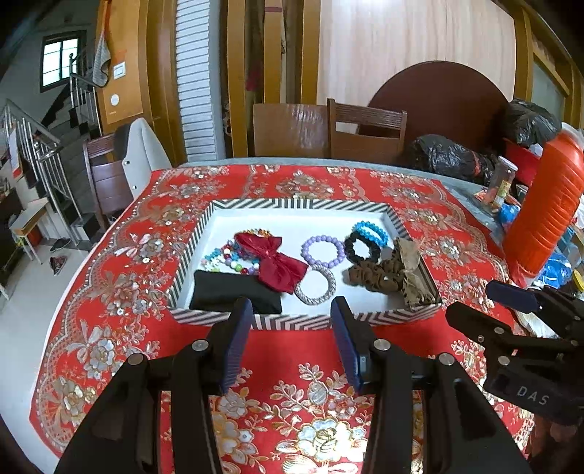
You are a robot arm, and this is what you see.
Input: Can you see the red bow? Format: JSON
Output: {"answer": true}
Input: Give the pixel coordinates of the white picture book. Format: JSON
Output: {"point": null}
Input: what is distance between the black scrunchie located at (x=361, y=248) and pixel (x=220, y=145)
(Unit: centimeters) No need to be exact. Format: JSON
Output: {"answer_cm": 112}
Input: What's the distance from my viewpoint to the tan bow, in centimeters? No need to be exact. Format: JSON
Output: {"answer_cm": 27}
